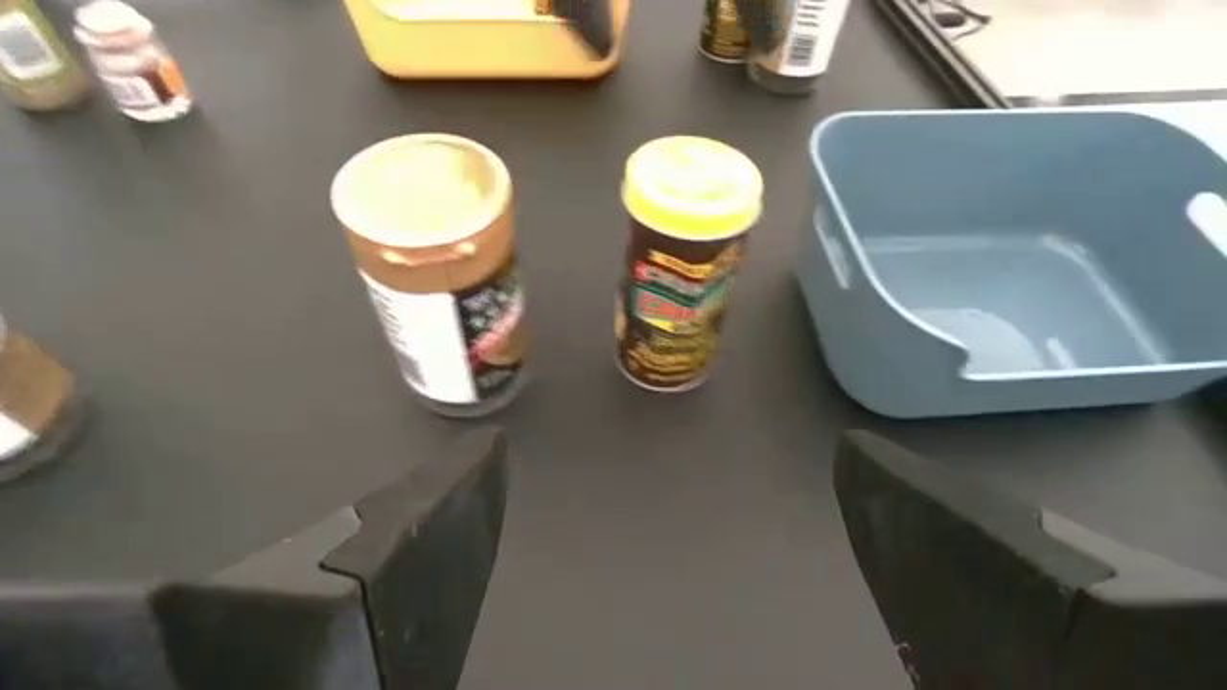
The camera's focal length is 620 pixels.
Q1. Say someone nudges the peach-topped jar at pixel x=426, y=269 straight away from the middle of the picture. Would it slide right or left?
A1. left

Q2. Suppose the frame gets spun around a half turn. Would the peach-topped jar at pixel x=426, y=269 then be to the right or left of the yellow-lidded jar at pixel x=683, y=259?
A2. right

